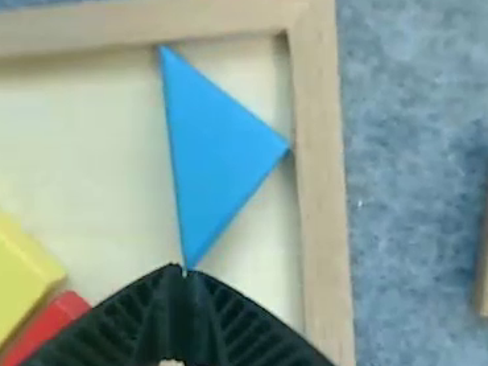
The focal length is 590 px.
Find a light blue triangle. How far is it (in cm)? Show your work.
Pixel: (224, 151)
Endpoints: (172, 157), (287, 144)
Size in the image = √((287 - 172)² + (157 - 144)²) = 116 px
Physical size ≈ 2.4 cm
Depth = focal length × physical size / size in the image = 590 × 2.4 / 116 = 12.2 cm
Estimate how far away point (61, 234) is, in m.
0.135
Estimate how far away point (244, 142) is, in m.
0.119
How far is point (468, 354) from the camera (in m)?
0.125
